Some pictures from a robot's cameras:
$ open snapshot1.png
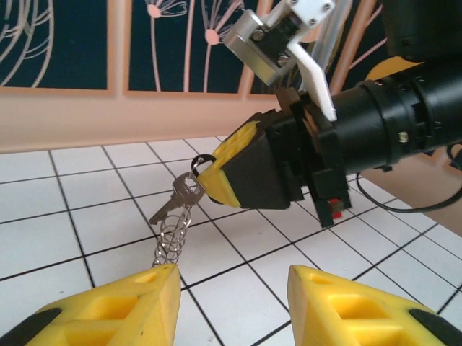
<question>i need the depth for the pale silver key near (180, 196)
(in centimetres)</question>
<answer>21.8</answer>
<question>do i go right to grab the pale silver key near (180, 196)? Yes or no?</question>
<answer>no</answer>
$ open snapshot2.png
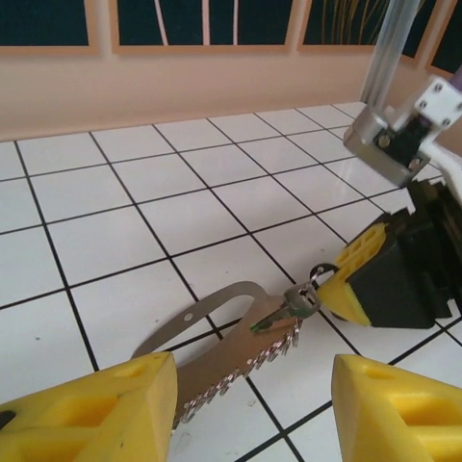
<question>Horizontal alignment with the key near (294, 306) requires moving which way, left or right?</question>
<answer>right</answer>
